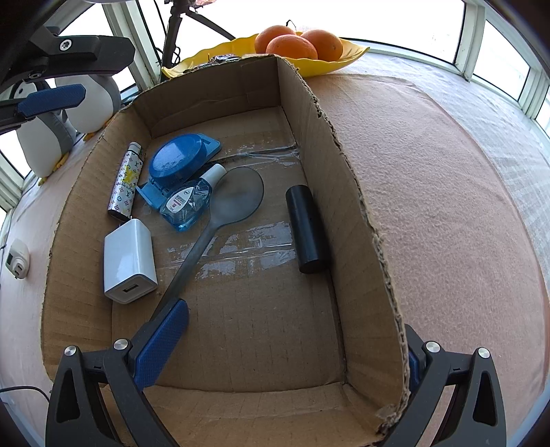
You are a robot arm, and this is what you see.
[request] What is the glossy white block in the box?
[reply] It looks like a white USB power adapter.
[request] I need to know if the grey spoon near 234,198 is closer than 10 cm to the camera.
[reply] no
[request] Would you say the patterned lighter near 125,181 lies more than 28 cm from where the camera is?
[reply] no
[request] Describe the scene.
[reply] An open cardboard box holding several small household items sits on a table covered with a pinkish cloth, near some windows. Behind it is a yellow dish of orange fruit, and penguin figures stand to the left. Parts of robotic grippers show at the edges of the view.
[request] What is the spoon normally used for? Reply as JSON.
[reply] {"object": "spoon", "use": "stirring, scooping or serving food"}
